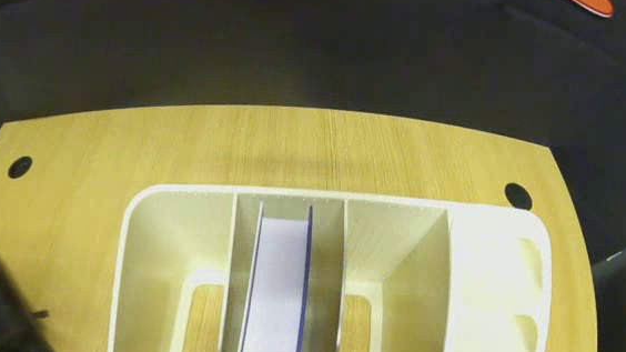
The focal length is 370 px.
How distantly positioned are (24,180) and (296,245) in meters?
0.559

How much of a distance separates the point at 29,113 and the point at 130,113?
0.216m

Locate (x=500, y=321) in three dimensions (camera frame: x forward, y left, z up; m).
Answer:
(0.230, -0.156, -0.110)

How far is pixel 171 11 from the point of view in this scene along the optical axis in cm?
35.8

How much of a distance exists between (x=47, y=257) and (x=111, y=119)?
305mm

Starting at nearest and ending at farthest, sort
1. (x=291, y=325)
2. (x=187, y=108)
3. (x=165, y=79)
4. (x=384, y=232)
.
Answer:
1. (x=291, y=325)
2. (x=384, y=232)
3. (x=165, y=79)
4. (x=187, y=108)

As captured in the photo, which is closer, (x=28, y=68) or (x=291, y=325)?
(x=291, y=325)

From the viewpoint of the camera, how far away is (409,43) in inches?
15.56

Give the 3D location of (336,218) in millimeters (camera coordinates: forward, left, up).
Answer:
(277, -19, -36)

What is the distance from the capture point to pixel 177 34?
396 mm

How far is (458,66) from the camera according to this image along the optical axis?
0.417 m

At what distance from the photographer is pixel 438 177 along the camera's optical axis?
1.680 feet

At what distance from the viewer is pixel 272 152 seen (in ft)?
1.694

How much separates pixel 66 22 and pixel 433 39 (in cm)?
44.4

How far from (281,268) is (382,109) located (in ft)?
1.390

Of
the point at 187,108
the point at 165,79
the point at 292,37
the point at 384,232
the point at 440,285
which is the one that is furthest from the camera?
the point at 187,108

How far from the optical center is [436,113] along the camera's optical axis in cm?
53.7

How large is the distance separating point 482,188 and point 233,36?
1.363 feet

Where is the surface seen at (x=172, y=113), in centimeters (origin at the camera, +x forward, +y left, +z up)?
(56.8, 22.8, 12.7)

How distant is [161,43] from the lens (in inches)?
16.12

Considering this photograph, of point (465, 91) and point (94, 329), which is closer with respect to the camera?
point (94, 329)

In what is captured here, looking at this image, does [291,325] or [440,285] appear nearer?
[291,325]

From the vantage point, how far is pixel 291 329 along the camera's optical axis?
0.165 metres
